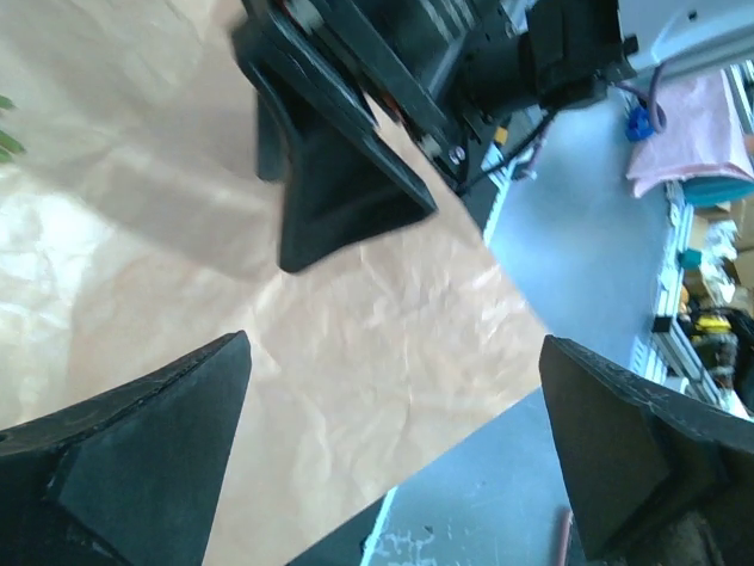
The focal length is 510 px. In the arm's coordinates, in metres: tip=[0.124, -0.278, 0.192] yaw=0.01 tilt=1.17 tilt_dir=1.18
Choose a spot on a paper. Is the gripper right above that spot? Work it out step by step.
Paper: at (97, 266)
Spot straight below the gripper: (177, 352)
Offset right in the picture ≈ -0.043 m
Offset up in the picture ≈ 0.041 m
Picture right, in the arm's axes = (cos(yaw), sin(yaw)) = (cos(0.01), sin(0.01)) = (1.000, 0.010)
Picture up, in the arm's axes = (-sin(yaw), cos(yaw)) = (-0.010, 1.000)
Move = offset right × picture right + offset up × picture up = -0.043 × (1.000, 0.010) + 0.041 × (-0.010, 1.000) = (-0.043, 0.041) m
Goal = tip + move = (0.124, -0.278) + (-0.043, 0.041) = (0.081, -0.237) m
Length of the move = √((-0.043)² + 0.041²) = 0.059 m
Lined up (within 0.02 m)? 0.059 ≥ 0.02, so no
